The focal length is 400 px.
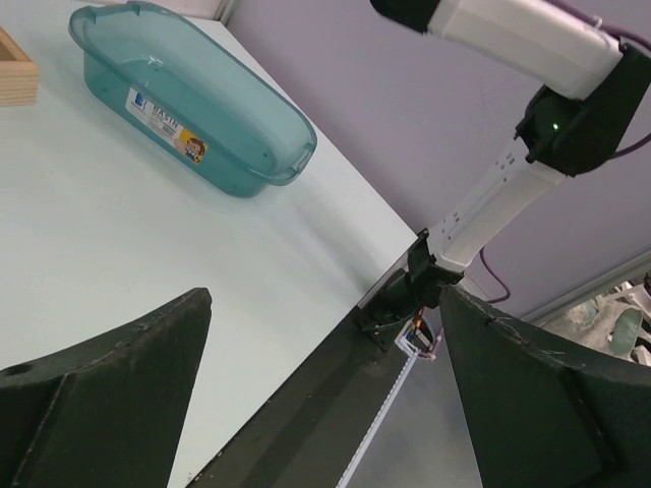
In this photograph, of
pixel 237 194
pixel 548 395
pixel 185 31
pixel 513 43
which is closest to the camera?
pixel 548 395

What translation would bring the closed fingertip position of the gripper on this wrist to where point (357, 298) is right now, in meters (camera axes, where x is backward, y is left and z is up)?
(-0.506, -0.049, -0.067)

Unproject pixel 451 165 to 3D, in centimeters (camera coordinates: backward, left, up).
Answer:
(-86.4, -26.6, 17.9)

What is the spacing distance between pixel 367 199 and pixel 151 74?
47.7 centimetres

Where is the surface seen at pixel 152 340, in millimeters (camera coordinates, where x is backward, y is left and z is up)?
(-100, 45, -24)

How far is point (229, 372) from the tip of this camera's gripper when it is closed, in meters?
0.338

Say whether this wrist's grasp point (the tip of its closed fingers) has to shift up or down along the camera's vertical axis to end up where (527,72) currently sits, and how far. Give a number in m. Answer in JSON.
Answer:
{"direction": "up", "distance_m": 0.187}

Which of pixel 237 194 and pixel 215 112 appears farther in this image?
pixel 215 112

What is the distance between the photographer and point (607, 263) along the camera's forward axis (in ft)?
2.557

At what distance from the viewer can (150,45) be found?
0.677m

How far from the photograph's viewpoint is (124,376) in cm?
8.7

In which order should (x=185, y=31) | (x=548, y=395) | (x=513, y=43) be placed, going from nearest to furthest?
(x=548, y=395) → (x=513, y=43) → (x=185, y=31)

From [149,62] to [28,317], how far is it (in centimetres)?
50.6

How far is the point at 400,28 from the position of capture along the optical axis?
32.29 inches

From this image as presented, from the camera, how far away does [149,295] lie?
44.3cm

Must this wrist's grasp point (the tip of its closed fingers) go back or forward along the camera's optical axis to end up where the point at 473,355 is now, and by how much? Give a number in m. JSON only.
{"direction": "back", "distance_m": 0.033}

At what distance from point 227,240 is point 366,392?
28.6 centimetres

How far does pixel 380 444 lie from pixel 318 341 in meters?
0.154

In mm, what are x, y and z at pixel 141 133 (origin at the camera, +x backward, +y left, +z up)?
(-583, 276, 168)

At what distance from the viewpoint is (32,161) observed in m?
0.455

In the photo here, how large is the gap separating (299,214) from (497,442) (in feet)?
2.006

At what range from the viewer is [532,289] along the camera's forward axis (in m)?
0.867

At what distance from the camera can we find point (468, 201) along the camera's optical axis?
0.531 metres

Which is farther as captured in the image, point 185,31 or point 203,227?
point 185,31

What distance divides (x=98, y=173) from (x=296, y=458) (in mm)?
417

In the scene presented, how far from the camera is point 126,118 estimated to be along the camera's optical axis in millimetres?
570

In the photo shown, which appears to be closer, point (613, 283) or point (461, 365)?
point (461, 365)
